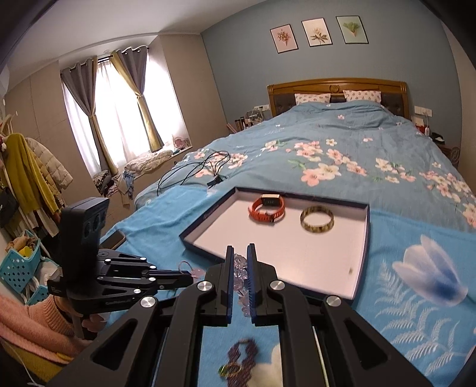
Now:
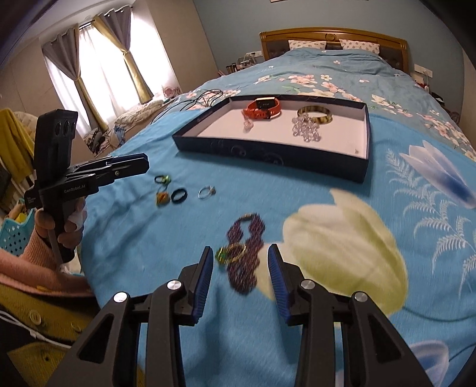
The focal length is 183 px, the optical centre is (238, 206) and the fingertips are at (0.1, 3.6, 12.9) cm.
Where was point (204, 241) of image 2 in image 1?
[209, 354]
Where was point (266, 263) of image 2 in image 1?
[256, 377]
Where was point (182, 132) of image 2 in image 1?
[189, 231]
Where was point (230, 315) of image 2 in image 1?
out of view
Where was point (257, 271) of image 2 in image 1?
[249, 382]
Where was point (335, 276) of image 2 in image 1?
out of view
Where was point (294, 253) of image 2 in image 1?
[278, 372]
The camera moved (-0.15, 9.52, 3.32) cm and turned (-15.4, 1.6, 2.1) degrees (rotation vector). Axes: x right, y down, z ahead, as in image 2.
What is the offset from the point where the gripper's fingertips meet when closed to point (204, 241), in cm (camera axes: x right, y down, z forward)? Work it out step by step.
Match in image 1: (209, 354)
Lens distortion: too large to triangulate
Estimated depth ≈ 16.9 cm
Right of the camera ≈ -3.3 cm
Down from the camera ≈ 3.3 cm
Offset = (right, down, depth) - fingertips = (-3.3, 3.3, 16.9) - (0.1, 3.6, 12.9) = (-3.4, -0.3, 4.0) cm
Would the fingertips close on that exact spot? no
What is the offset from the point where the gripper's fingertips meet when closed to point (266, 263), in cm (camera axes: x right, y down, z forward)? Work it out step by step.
Match in image 1: (256, 377)
Lens distortion: too large to triangulate
Estimated depth ≈ 13.9 cm
Right of the camera ≈ 2.2 cm
Down from the camera ≈ 4.6 cm
Offset = (right, down, depth) - fingertips = (2.2, 4.6, 13.9) - (0.1, 3.6, 12.9) = (2.1, 1.0, 1.0) cm
Would the fingertips close on that exact spot? maybe
